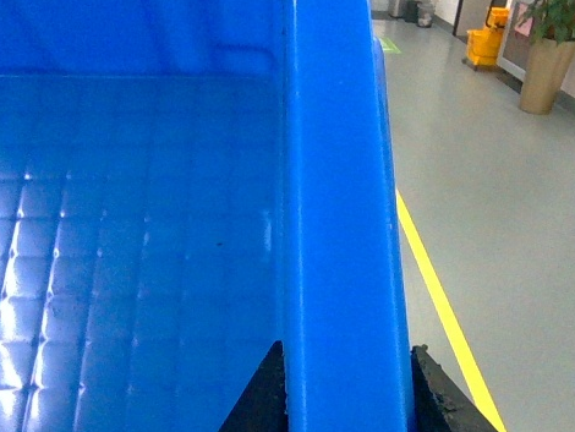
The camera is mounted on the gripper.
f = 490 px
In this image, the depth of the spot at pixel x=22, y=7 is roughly 24.9 cm.
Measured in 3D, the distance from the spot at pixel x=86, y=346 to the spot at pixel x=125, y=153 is 10.4 cm.
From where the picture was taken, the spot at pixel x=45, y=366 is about 22.2 cm away.
